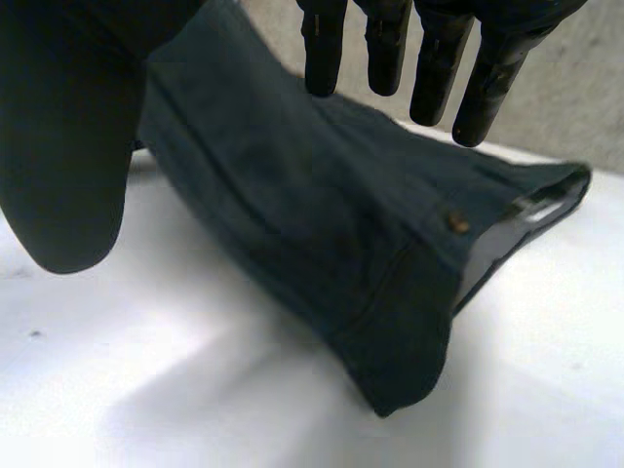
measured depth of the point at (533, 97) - 595 mm
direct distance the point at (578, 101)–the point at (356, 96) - 377 mm
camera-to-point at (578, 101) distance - 563 mm
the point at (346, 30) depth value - 741 mm
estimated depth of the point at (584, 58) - 544 mm
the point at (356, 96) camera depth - 771 mm
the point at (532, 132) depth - 610 mm
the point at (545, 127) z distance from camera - 597 mm
